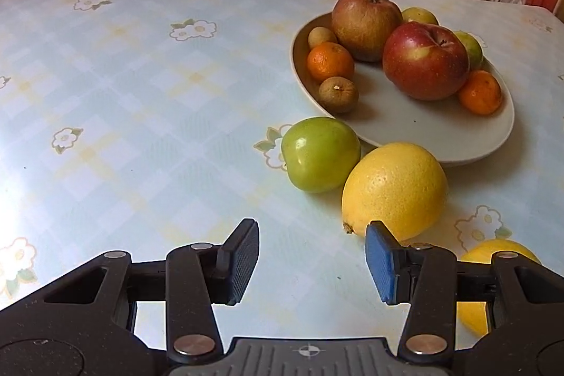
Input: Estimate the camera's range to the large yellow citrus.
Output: approximately 202 millimeters
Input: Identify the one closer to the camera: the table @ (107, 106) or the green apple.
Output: the green apple
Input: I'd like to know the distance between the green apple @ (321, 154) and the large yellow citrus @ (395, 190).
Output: approximately 47 millimeters
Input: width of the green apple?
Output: approximately 47 millimeters
